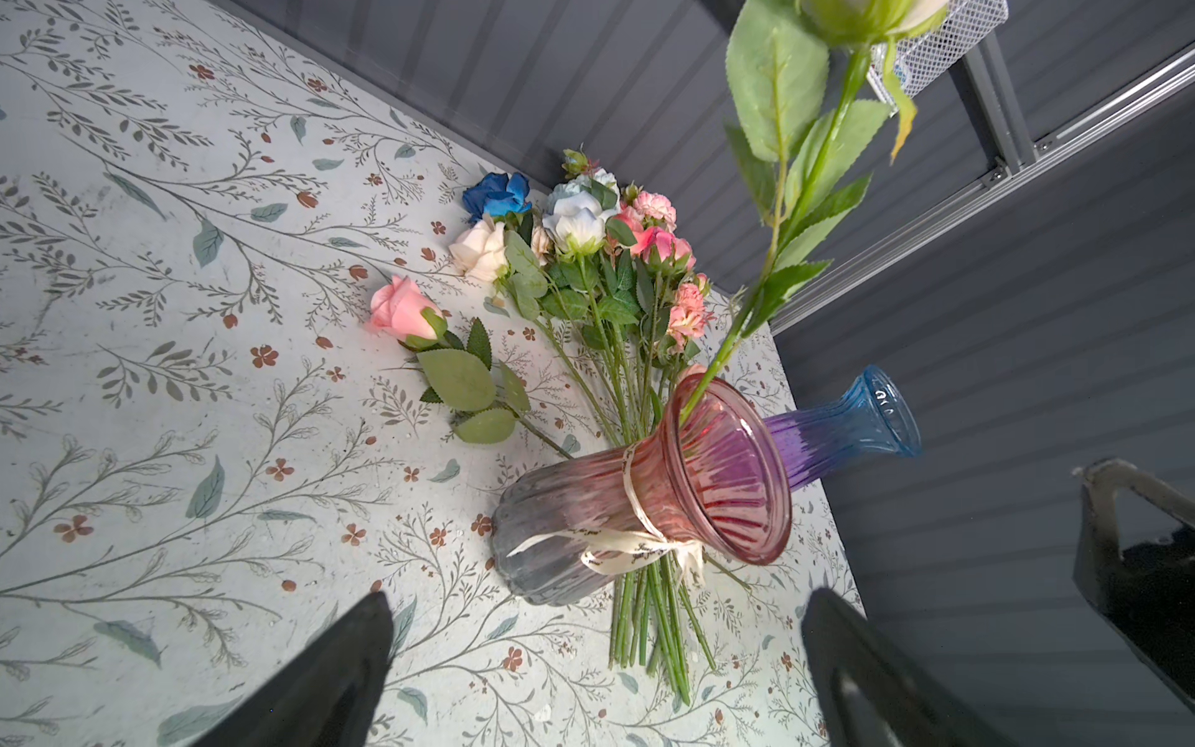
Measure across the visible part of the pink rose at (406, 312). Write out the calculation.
True span ≈ 4.1 cm
Endpoints: (395, 336), (418, 288)
Span in pixels = sqrt((418 - 395)^2 + (336 - 288)^2) = 53 px
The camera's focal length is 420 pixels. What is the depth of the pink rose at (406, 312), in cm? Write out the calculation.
Distance from the camera = focal length * true span / span in pixels = 420 * 4.1 / 53 = 32.5 cm
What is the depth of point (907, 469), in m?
0.72
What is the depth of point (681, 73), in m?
0.53
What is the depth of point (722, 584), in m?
0.49
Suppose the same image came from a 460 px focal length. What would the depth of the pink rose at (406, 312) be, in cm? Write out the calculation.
Distance from the camera = focal length * true span / span in pixels = 460 * 4.1 / 53 = 35.6 cm
